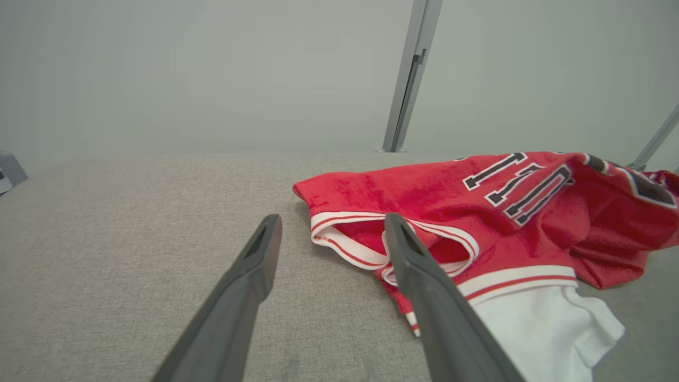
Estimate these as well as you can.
Question: What is the distance between the camera and the spot at pixel (95, 242)?
A: 10 centimetres B: 2 centimetres C: 5 centimetres D: 23 centimetres
Answer: D

Question: distance camera the spot at pixel (223, 64)
A: 113 centimetres B: 57 centimetres
Answer: B

Question: Which one is closer to the lens, the spot at pixel (175, 258) or the spot at pixel (129, 89), in this image?
A: the spot at pixel (129, 89) B: the spot at pixel (175, 258)
Answer: B

Question: What margin of depth does the spot at pixel (494, 121) have over the spot at pixel (193, 194)?
A: 22 centimetres B: 105 centimetres C: 48 centimetres D: 10 centimetres
Answer: C

Question: Could you tell me how far apart the spot at pixel (159, 19) and the spot at pixel (494, 121) really are?
A: 88 centimetres B: 133 centimetres C: 201 centimetres D: 58 centimetres
Answer: A

Question: Range to the spot at pixel (159, 19)?
A: 50 centimetres B: 26 centimetres
Answer: A

Question: If you stretched a string from the spot at pixel (193, 194) straight to the spot at pixel (223, 64), how long would it be?
A: 84 centimetres B: 41 centimetres
Answer: B

